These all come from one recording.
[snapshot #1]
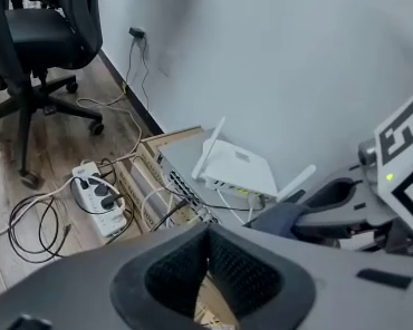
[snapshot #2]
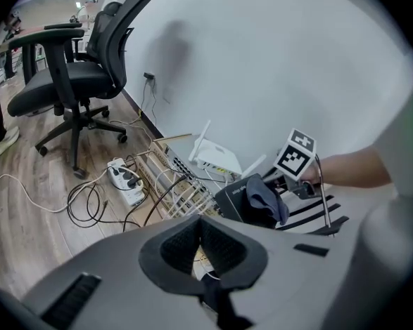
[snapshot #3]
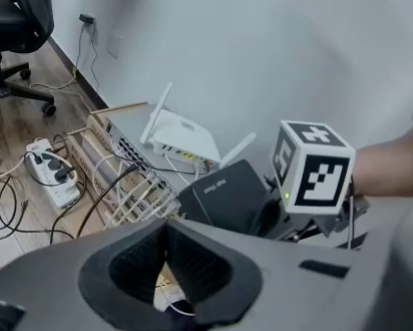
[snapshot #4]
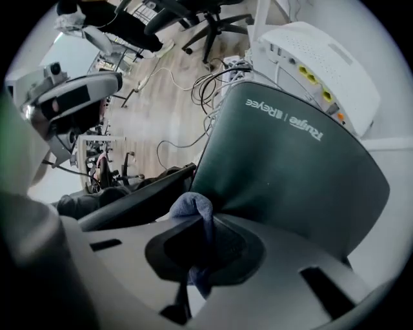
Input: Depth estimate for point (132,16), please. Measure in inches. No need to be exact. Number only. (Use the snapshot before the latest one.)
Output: 14
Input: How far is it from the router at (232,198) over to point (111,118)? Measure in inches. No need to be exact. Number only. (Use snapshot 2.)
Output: 43
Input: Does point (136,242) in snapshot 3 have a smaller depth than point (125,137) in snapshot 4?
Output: yes
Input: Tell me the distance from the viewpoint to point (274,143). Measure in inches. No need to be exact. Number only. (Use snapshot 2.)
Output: 15
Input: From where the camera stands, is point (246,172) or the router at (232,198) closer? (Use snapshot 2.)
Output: router at (232,198)
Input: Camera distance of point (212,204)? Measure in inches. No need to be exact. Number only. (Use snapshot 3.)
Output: 10
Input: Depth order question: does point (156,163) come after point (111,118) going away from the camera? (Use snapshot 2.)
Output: no
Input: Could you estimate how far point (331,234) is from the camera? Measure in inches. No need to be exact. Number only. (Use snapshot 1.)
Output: 6
